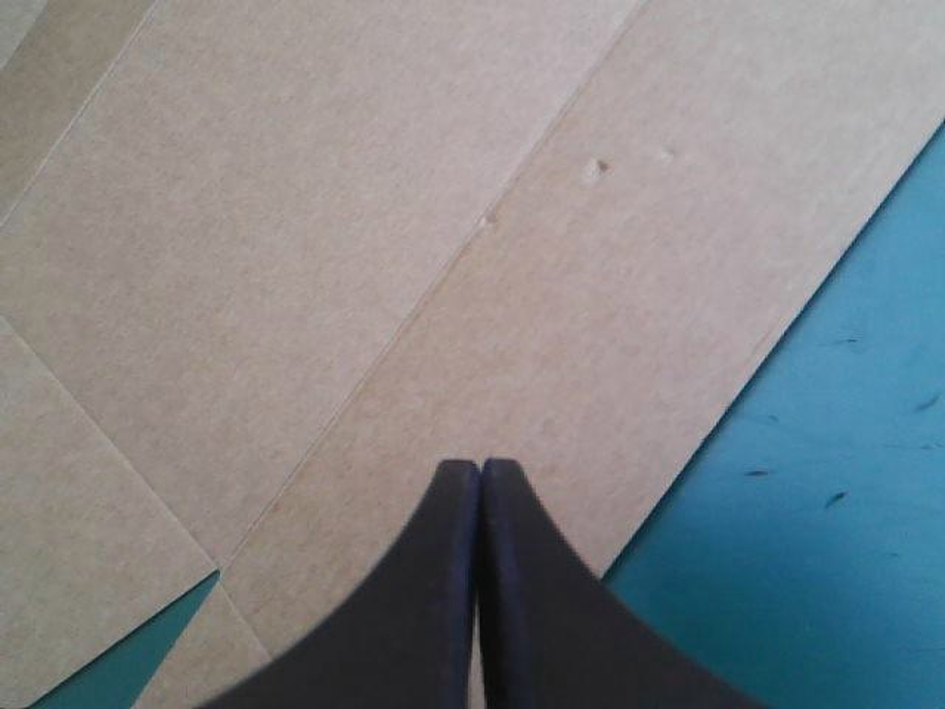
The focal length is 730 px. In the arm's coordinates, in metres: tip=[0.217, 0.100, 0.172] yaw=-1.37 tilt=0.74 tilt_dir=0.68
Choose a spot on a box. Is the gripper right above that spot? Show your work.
Box: pixel (371, 222)
Spot straight below the gripper: (601, 521)
Gap right in the image ≈ -0.080 m
Gap up in the image ≈ 0.102 m
Image right, in the arm's axes = (cos(yaw), sin(yaw)) = (cos(-1.37), sin(-1.37)) = (0.199, -0.980)
Image up, in the arm's axes = (-sin(yaw), cos(yaw)) = (0.980, 0.199)
Move = gap right × image right + gap up × image up = -0.080 × (0.199, -0.980) + 0.102 × (0.980, 0.199) = (0.084, 0.099) m
Goal = tip + move = (0.217, 0.100) + (0.084, 0.099) = (0.301, 0.199) m
Distance to move = √(0.084² + 0.099²) = 0.130 m
Lined up (within 0.02 m)? 0.130 ≥ 0.02, so no
